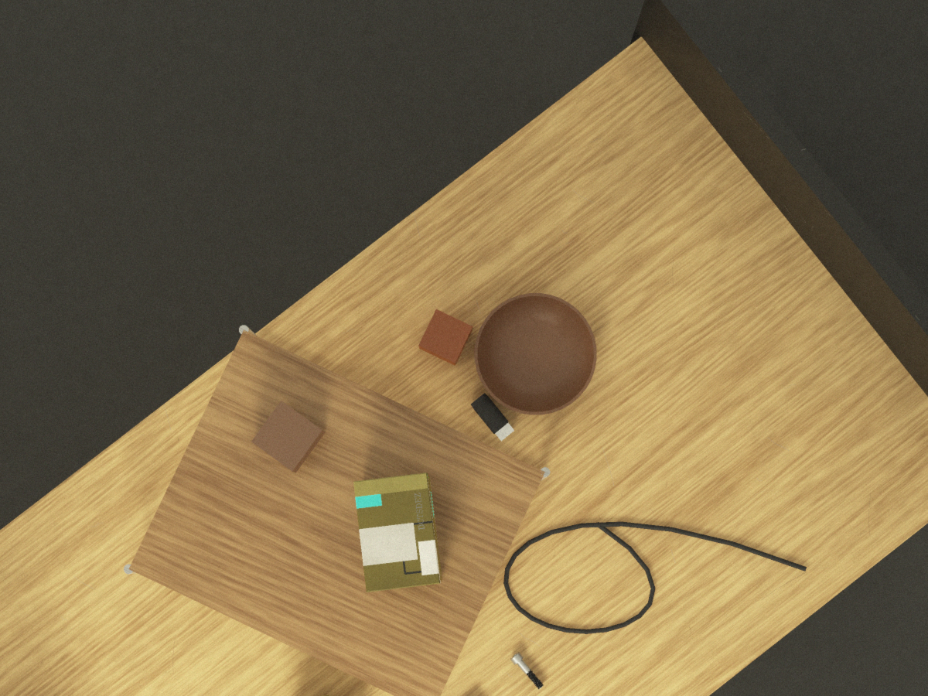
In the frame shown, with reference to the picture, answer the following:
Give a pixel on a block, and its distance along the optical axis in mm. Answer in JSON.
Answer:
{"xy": [445, 337], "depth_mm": 2292}

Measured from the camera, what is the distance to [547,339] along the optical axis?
2.328 meters

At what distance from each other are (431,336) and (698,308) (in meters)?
0.275

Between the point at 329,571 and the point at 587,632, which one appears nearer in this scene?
the point at 329,571

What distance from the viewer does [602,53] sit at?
9.918 ft

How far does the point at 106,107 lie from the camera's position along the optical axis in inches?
118.83

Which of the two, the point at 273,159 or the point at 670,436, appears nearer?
the point at 670,436

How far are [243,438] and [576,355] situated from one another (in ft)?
1.239

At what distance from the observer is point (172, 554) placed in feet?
6.962

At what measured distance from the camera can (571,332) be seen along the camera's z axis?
7.618ft

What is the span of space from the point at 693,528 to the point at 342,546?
1.291 feet

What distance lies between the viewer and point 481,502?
212.6cm

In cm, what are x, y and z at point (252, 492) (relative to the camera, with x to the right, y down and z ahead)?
(-19.5, 13.3, 212.6)

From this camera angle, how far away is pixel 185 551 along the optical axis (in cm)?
212.2

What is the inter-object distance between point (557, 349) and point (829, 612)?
0.814m

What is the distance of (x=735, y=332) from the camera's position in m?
2.333

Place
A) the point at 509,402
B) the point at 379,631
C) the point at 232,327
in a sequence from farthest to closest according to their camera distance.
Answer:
the point at 232,327 → the point at 509,402 → the point at 379,631

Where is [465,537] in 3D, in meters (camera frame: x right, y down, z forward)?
(0.001, 0.174, 2.123)

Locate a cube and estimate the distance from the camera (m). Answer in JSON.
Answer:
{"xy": [288, 437], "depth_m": 2.084}
